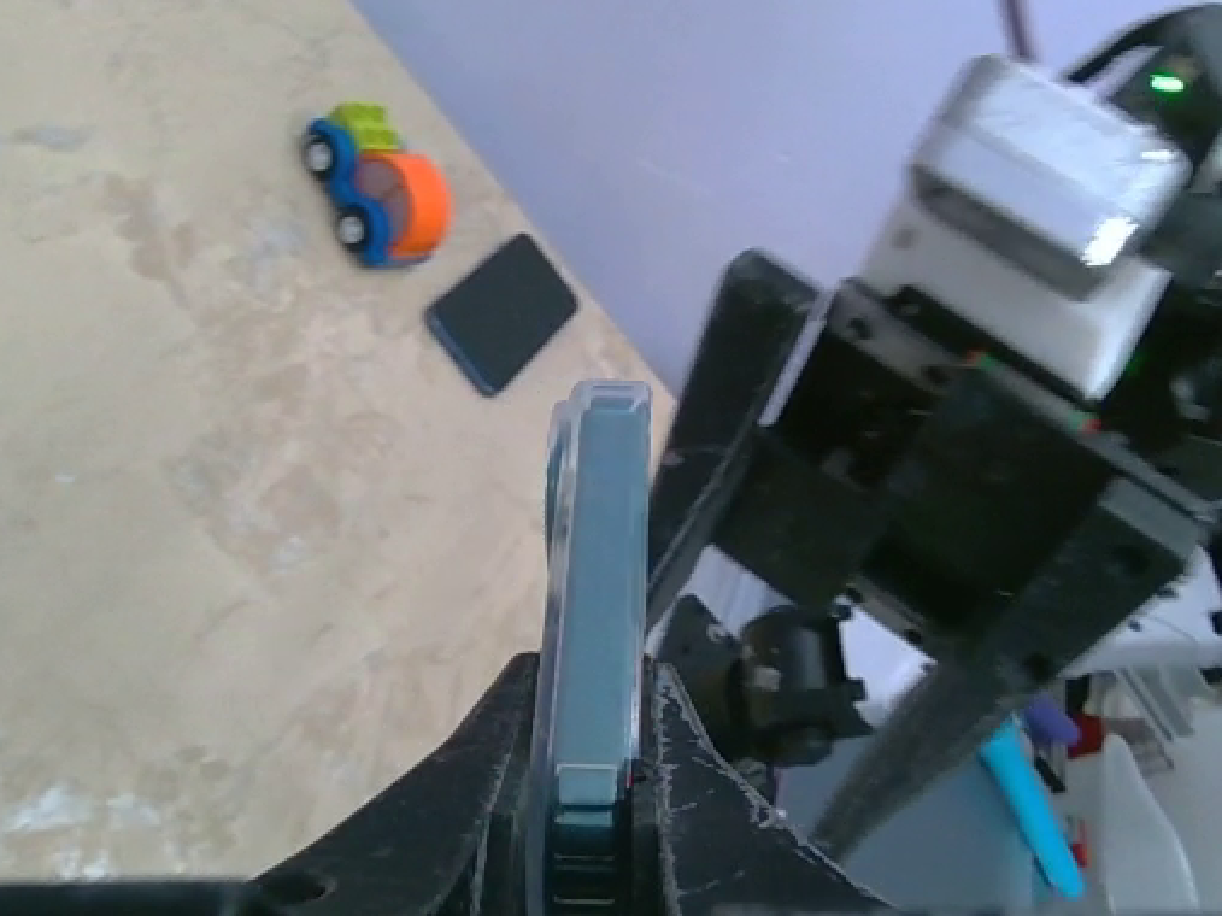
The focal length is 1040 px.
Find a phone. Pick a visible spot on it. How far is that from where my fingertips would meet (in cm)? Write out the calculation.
Where the fingertips would meet: at (593, 676), depth: about 14.8 cm
Phone: at (509, 304), depth: about 71.4 cm
Forward = object depth - fingertip depth = 71.4 - 14.8 = 56.6 cm
Right of the fingertips: about -8.9 cm
Down from the fingertips: about -16.2 cm
Distance = sqrt(forward^2 + right^2 + down^2) = sqrt(56.6^2 + (-8.9)^2 + (-16.2)^2) = 59.5 cm
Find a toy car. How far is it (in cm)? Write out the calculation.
Location: (382, 181)
Edges: (313, 122), (430, 250)
Size in pixels = sqrt((430 - 313)^2 + (250 - 122)^2) = 173 px
Actual size: about 10.1 cm
Depth = focal length * actual size / size in pixels = 1040 * 10.1 / 173 = 60.7 cm
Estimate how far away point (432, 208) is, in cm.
61.7
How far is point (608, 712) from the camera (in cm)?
10.7
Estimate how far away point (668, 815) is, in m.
0.088
